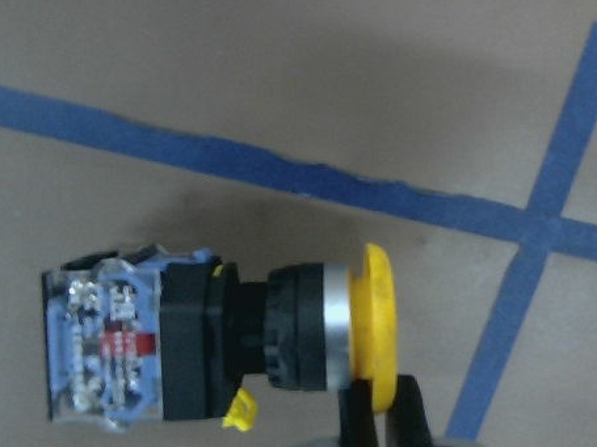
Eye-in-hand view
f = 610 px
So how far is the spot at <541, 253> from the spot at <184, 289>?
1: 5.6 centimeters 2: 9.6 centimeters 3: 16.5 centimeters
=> 2: 9.6 centimeters
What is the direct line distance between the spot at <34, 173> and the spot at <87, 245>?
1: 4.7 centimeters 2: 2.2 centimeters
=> 2: 2.2 centimeters
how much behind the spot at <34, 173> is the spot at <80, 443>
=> 3.0 centimeters
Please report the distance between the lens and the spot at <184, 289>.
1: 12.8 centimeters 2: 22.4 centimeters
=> 1: 12.8 centimeters
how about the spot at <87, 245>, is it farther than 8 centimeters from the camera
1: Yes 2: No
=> 1: Yes
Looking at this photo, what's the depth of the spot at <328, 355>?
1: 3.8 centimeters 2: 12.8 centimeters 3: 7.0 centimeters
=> 2: 12.8 centimeters
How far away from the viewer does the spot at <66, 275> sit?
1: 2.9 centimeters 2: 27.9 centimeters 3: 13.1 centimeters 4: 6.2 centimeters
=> 3: 13.1 centimeters
